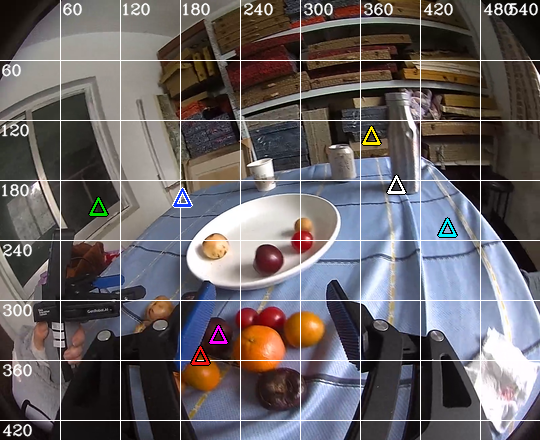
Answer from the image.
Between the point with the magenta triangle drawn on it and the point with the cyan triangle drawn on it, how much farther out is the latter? Measured from the camera, the point with the cyan triangle drawn on it sits behind the point with the magenta triangle drawn on it by 56mm.
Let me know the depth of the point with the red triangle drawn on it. The camera is separated from the point with the red triangle drawn on it by 169mm.
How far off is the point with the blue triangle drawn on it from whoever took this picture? The camera is separated from the point with the blue triangle drawn on it by 1701mm.
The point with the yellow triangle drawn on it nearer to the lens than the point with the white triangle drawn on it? no
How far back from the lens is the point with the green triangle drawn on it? The z-distance from the camera to the point with the green triangle drawn on it is 1104mm.
